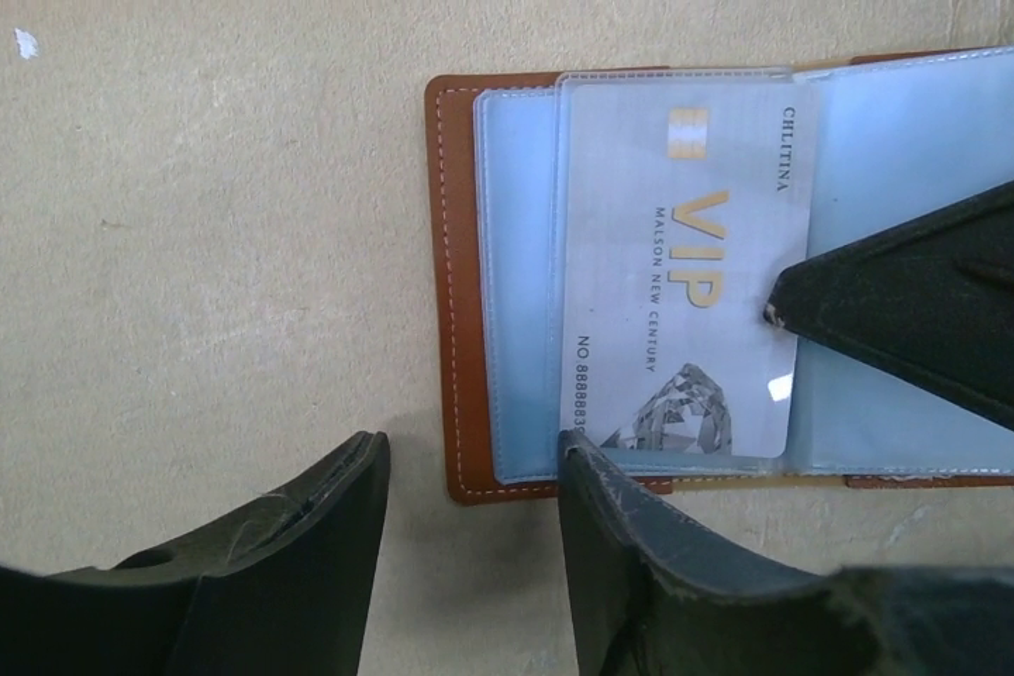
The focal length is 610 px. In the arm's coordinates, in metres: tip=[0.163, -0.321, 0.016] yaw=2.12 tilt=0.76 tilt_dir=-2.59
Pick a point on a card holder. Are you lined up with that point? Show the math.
Card holder: at (947, 123)
Spot straight below the gripper: (471, 440)
Gap right in the picture ≈ 0.108 m
Gap up in the picture ≈ 0.076 m
Picture right, in the arm's axes = (cos(yaw), sin(yaw)) = (cos(2.12), sin(2.12)) = (-0.522, 0.853)
Picture up, in the arm's axes = (-sin(yaw), cos(yaw)) = (-0.853, -0.522)
Move = gap right * picture right + gap up * picture up = 0.108 * (-0.522, 0.853) + 0.076 * (-0.853, -0.522) = (-0.121, 0.052) m
New position = tip + move = (0.163, -0.321) + (-0.121, 0.052) = (0.042, -0.269) m
Distance to move = sqrt((-0.121)^2 + 0.052^2) = 0.132 m
Lined up (within 0.02 m)? 0.132 >= 0.02, so no
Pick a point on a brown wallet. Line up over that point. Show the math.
Brown wallet: at (454, 90)
Spot straight below the gripper: (471, 440)
Gap right in the picture ≈ -0.005 m
Gap up in the picture ≈ 0.086 m
Picture right, in the arm's axes = (cos(yaw), sin(yaw)) = (cos(2.12), sin(2.12)) = (-0.522, 0.853)
Picture up, in the arm's axes = (-sin(yaw), cos(yaw)) = (-0.853, -0.522)
Move = gap right * picture right + gap up * picture up = -0.005 * (-0.522, 0.853) + 0.086 * (-0.853, -0.522) = (-0.071, -0.049) m
New position = tip + move = (0.163, -0.321) + (-0.071, -0.049) = (0.092, -0.370) m
Distance to move = sqrt((-0.071)^2 + (-0.049)^2) = 0.086 m
Lined up before the move (within 0.02 m)? 0.086 >= 0.02, so no
